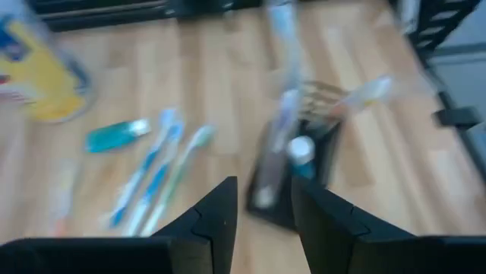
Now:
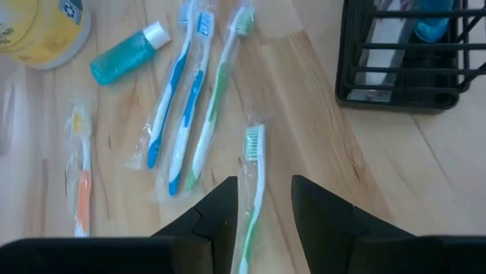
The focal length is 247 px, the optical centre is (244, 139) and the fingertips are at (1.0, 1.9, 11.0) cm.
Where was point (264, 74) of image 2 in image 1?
[206, 179]
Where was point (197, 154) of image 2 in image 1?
[150, 226]
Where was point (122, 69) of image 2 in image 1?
[109, 145]
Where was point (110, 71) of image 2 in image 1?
[99, 144]
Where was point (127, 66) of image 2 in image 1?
[113, 144]
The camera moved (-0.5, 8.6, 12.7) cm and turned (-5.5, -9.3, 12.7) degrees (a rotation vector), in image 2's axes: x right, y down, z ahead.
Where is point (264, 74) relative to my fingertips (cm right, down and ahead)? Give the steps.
Match in image 1: (206, 179)
Lens distortion: small
Corrected for the turn = (206, 179) rotated by (5.5, 9.3, -12.7) degrees = (253, 158)
Disparity in y = 158 - 74 = 84 px
Pixels from centre = 158 - 139 = 19 px
Depth = (focal length * move down - pixels from centre * move ahead) / disparity = (247 * 8.6 - 19 * 12.7) / 84 = (2124.2 - 241.3) / 84 = 1882.9 / 84 = 22.4 cm
Right of the camera = (x - centre x) * depth / focal length = (264 - 244) * 22.4 / 247 = 1.8 cm
Down from the camera = (y - centre y) * depth / focal length = (74 - 139) * 22.4 / 247 = -5.9 cm
Offset = (right, down, depth) - fingertips = (1.8, -5.9, 22.4) - (1.0, 1.9, 11.0) = (0.8, -7.8, 11.4) cm
Between the fingers? no
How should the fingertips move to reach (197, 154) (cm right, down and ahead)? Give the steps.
Match in image 1: (150, 226)
Lens distortion: small
Corrected for the turn = (150, 226) rotated by (5.5, 9.3, -12.7) degrees = (212, 210)
Disparity in y = 210 - 154 = 56 px
Pixels from centre = 210 - 139 = 71 px
Depth = (focal length * move down - pixels from centre * move ahead) / disparity = (247 * 8.6 - 71 * 12.7) / 56 = (2124.2 - 901.7) / 56 = 1222.5 / 56 = 21.8 cm
Right of the camera = (x - centre x) * depth / focal length = (197 - 244) * 21.8 / 247 = -4.1 cm
Down from the camera = (y - centre y) * depth / focal length = (154 - 139) * 21.8 / 247 = 1.3 cm
Offset = (right, down, depth) - fingertips = (-4.1, 1.3, 21.8) - (1.0, 1.9, 11.0) = (-5.1, -0.6, 10.8) cm
Between the fingers? no
